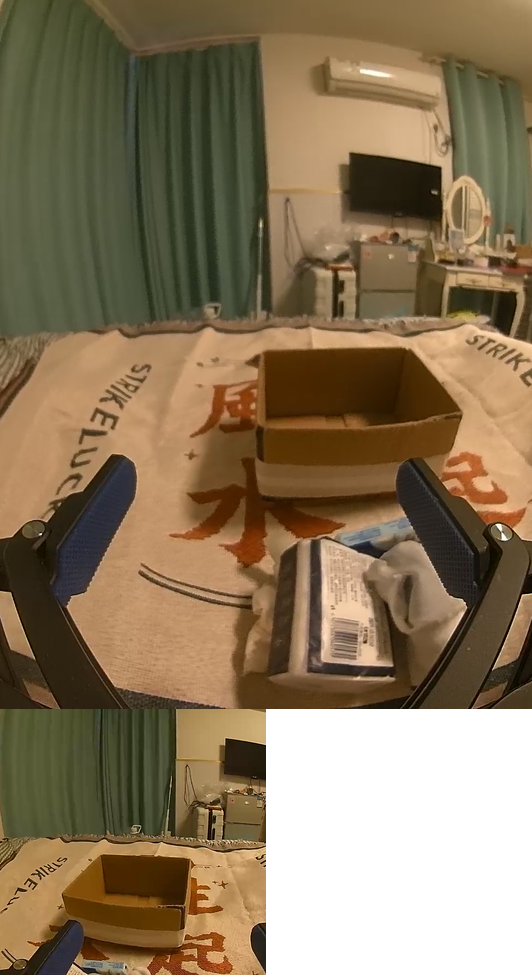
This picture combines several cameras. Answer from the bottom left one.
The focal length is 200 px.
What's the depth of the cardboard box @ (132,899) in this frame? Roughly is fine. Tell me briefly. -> The camera is 476 millimetres from the cardboard box @ (132,899).
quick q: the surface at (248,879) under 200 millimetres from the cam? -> no
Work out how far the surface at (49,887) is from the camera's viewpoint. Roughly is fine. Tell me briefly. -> Close to 541 millimetres.
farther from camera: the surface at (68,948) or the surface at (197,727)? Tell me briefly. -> That's the surface at (197,727).
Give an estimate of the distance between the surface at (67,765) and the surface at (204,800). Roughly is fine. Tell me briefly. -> Close to 1348 millimetres.
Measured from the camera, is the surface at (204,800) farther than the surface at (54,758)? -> yes
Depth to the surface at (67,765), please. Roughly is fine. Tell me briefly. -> 1693 millimetres or so.
